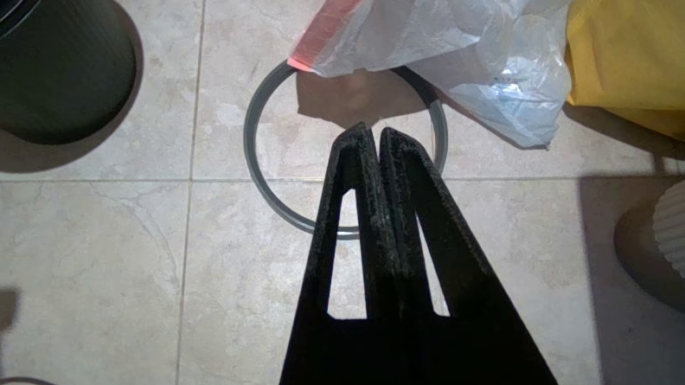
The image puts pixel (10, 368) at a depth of 25 in.
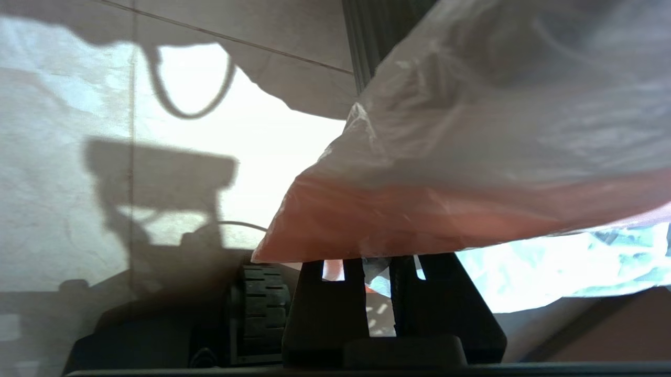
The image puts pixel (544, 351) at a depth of 42 in.
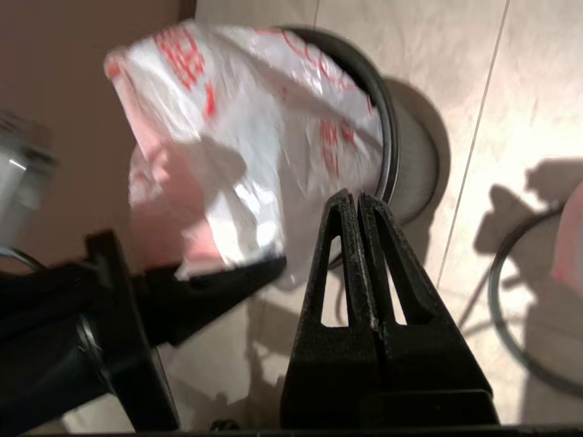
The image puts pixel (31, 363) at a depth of 6 in.
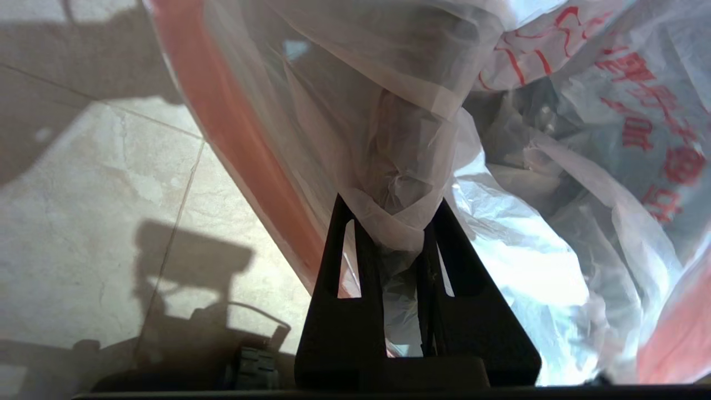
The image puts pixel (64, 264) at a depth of 19 in.
